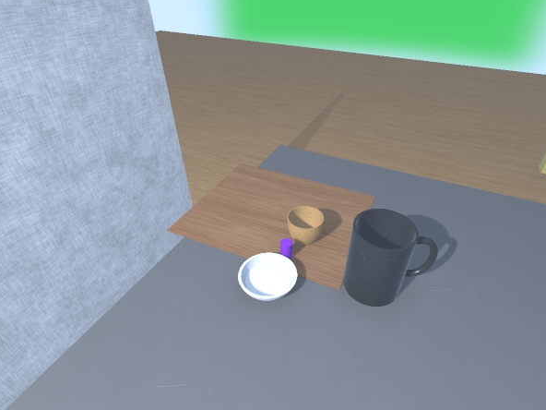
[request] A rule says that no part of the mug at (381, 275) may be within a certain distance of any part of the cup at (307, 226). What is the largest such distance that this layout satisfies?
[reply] 6.3 cm.
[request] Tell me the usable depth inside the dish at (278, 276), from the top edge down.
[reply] 1.2 cm.
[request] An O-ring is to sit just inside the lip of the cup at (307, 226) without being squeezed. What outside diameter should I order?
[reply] 5.4 cm.
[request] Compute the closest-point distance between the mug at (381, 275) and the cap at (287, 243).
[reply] 8.2 cm.
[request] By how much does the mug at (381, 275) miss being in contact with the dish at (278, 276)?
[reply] 6.5 cm.
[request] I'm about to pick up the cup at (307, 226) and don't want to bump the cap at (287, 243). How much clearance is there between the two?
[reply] 1.7 cm.
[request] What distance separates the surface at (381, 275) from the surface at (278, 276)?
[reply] 14.5 cm.
